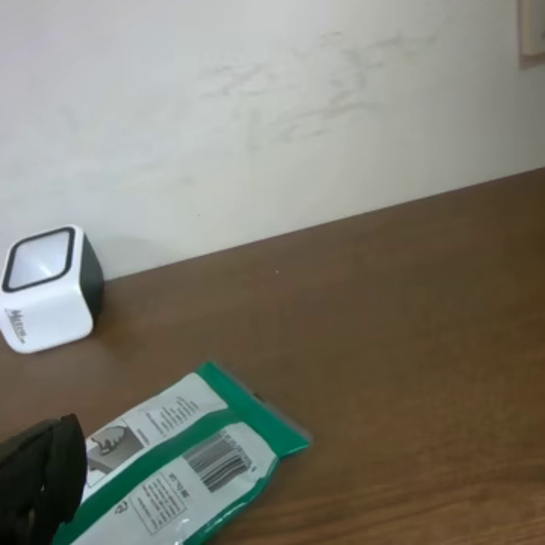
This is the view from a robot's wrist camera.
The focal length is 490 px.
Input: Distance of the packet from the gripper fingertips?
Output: Around 9.7 inches
